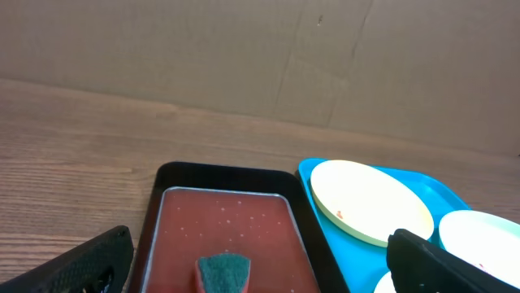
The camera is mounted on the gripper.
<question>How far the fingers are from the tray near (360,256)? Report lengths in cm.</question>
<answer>27.8 cm</answer>
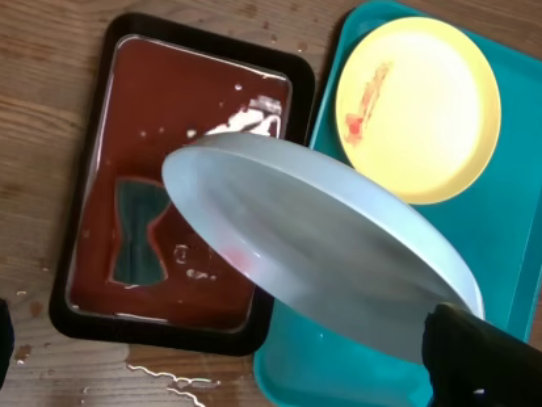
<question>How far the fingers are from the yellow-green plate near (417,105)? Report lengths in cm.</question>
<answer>41.6 cm</answer>
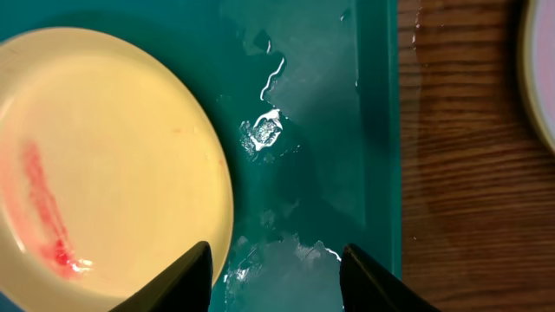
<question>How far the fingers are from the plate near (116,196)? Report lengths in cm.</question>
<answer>13.2 cm</answer>
